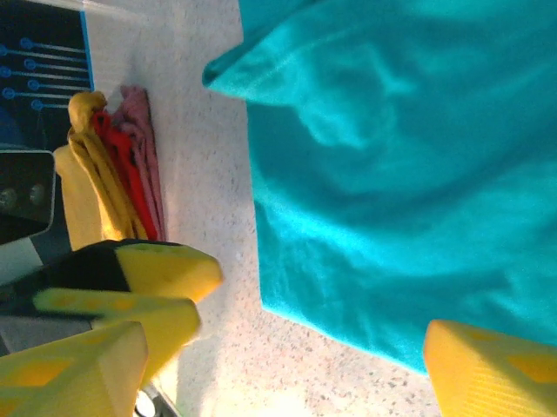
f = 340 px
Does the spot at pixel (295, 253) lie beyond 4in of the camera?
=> Yes.
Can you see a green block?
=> No.
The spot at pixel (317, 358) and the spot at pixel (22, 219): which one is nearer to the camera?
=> The spot at pixel (22, 219).
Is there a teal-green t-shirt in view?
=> Yes.
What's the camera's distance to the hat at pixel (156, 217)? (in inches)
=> I can't see the hat here.
